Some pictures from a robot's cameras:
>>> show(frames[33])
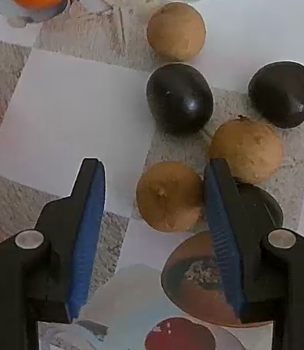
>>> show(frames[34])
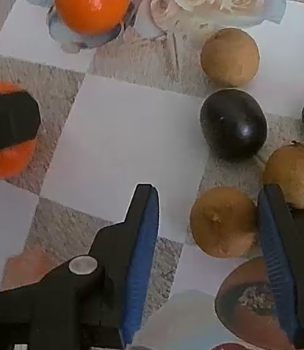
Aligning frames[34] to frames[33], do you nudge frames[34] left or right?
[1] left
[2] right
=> 1
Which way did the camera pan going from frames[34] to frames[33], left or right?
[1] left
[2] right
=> 2
